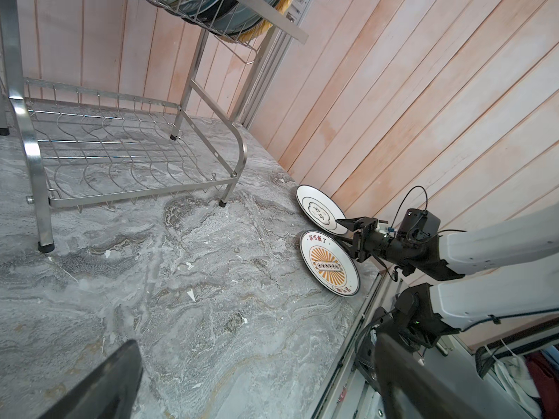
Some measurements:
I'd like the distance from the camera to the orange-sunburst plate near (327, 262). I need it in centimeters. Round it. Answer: 59 centimeters.
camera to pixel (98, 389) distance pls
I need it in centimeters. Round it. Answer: Estimated at 6 centimeters.
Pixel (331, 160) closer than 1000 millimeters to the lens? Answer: yes
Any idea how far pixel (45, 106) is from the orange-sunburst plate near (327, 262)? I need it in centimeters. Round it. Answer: Straight line: 68 centimeters.
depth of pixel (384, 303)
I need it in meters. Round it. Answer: Approximately 0.62 meters.
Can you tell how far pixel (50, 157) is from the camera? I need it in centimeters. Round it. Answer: That's 36 centimeters.
